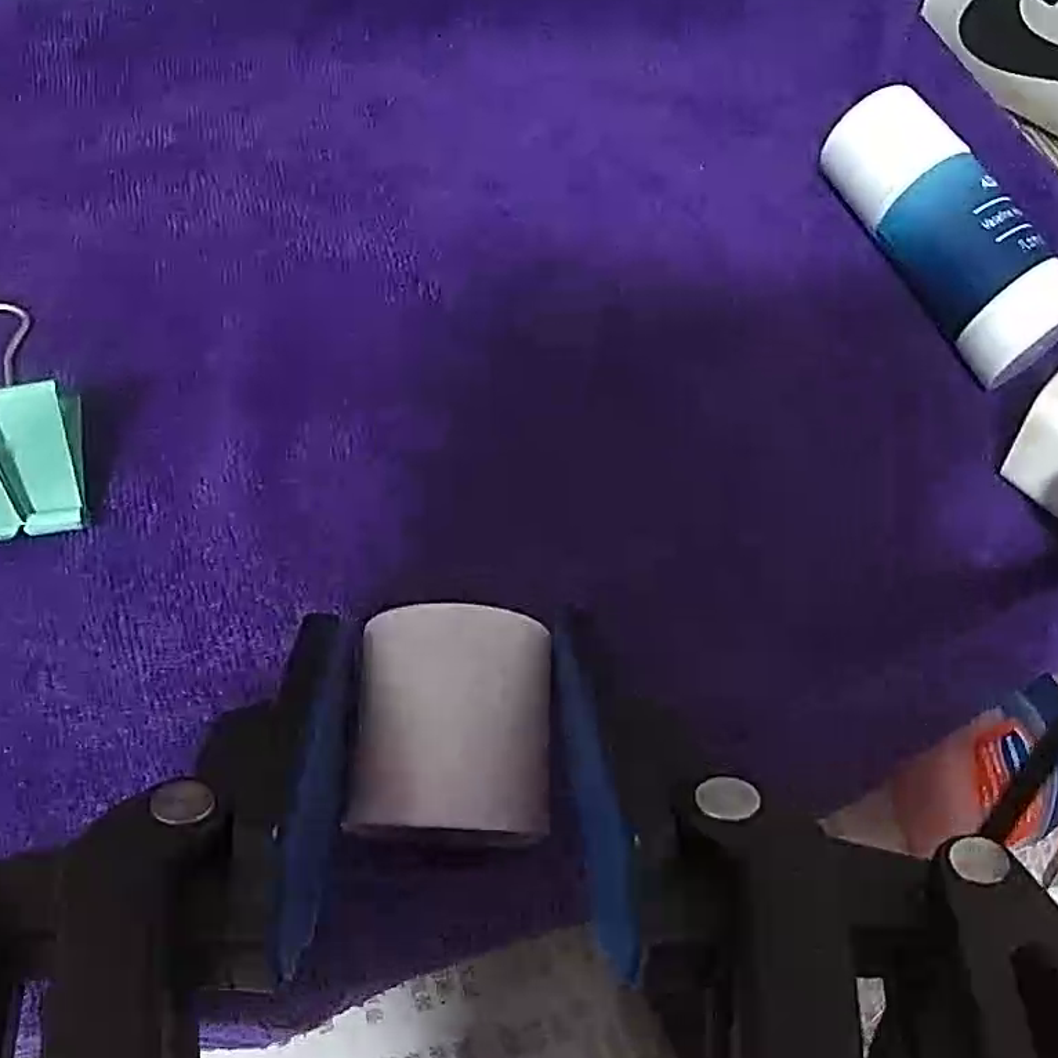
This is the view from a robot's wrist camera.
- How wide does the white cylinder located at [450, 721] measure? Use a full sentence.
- The physical width of the white cylinder located at [450, 721] comes out to 2.4 cm.
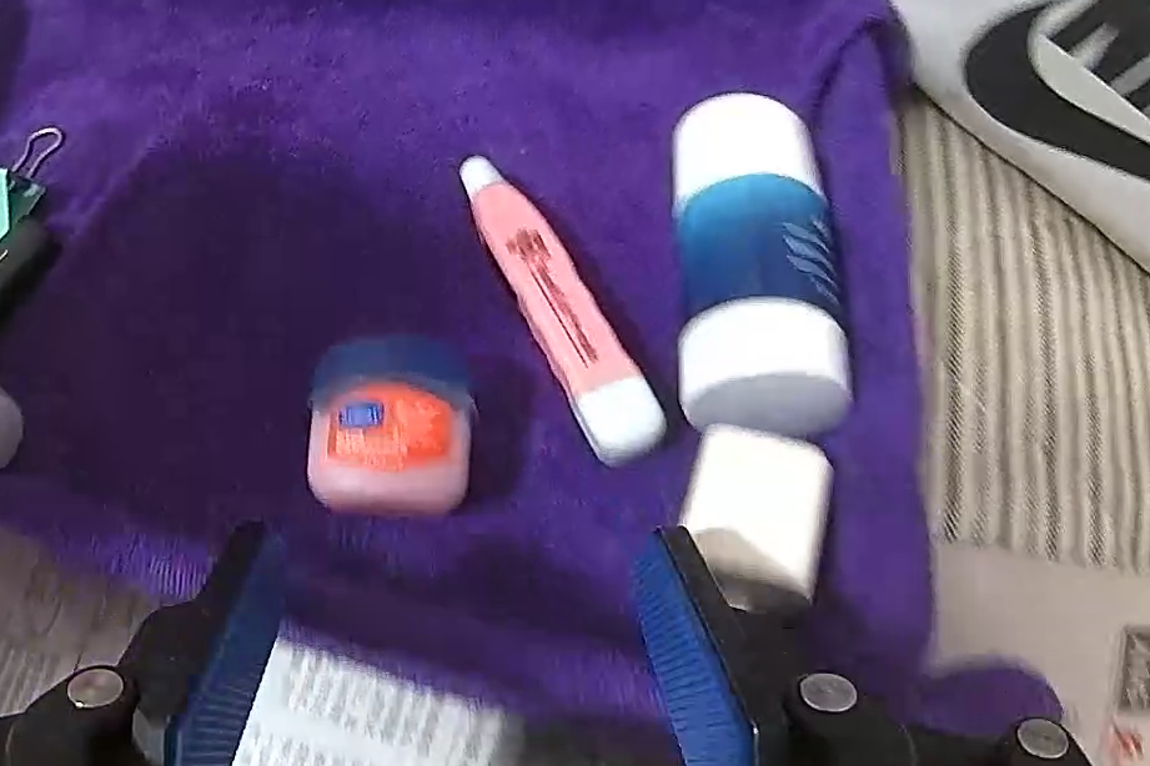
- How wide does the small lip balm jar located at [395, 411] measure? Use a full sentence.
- The physical width of the small lip balm jar located at [395, 411] comes out to 3.3 cm.
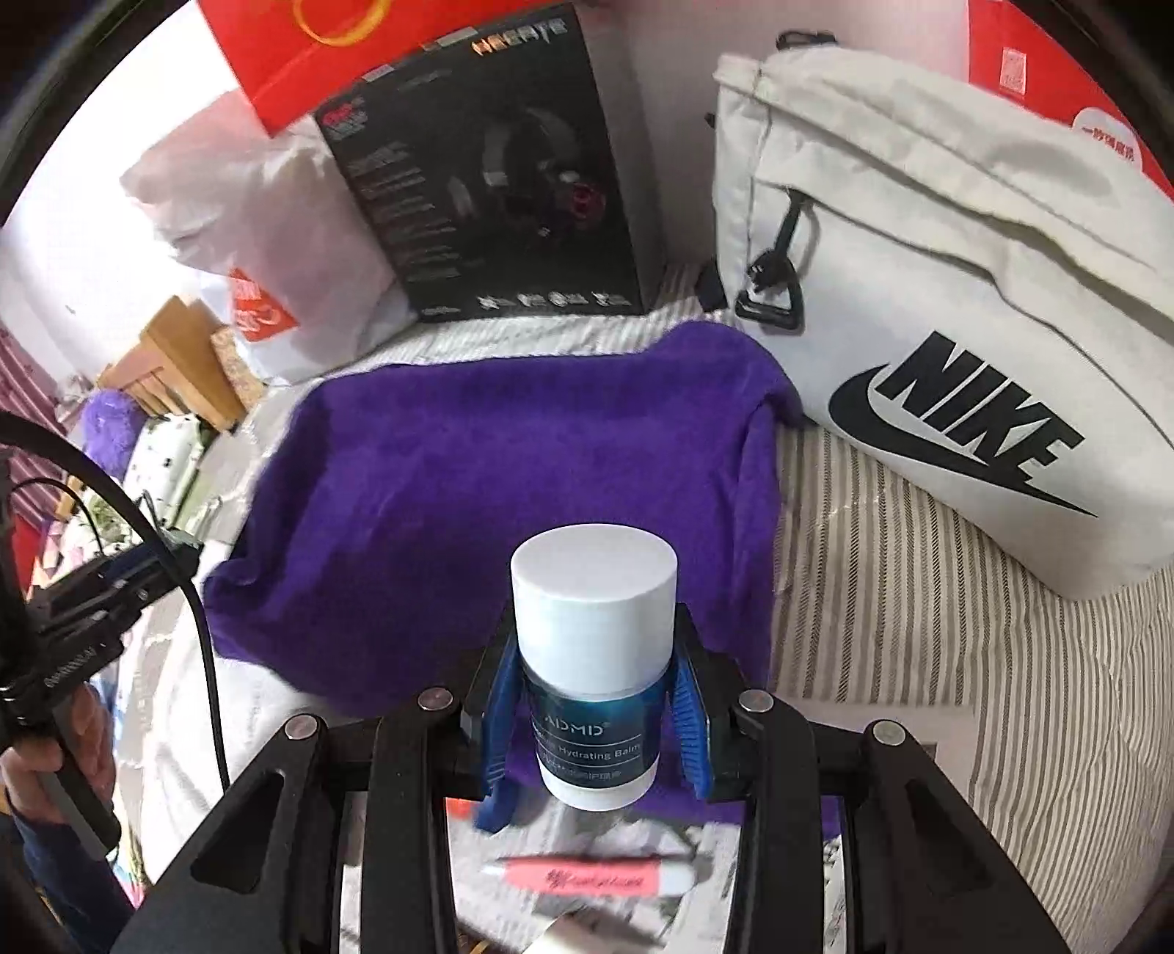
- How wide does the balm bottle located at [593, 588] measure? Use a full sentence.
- The physical width of the balm bottle located at [593, 588] comes out to 3.0 cm.
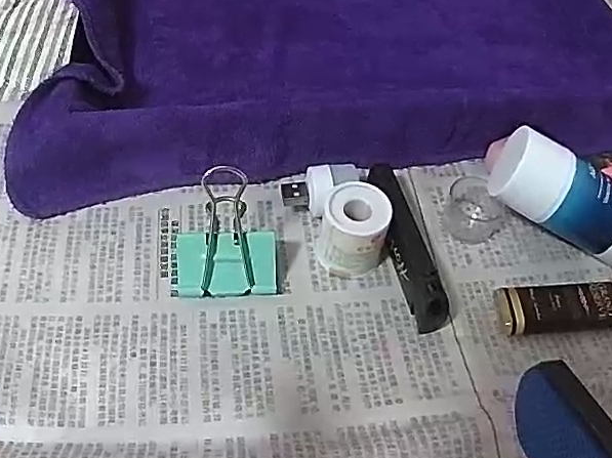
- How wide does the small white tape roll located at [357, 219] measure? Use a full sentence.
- The physical width of the small white tape roll located at [357, 219] comes out to 2.6 cm.
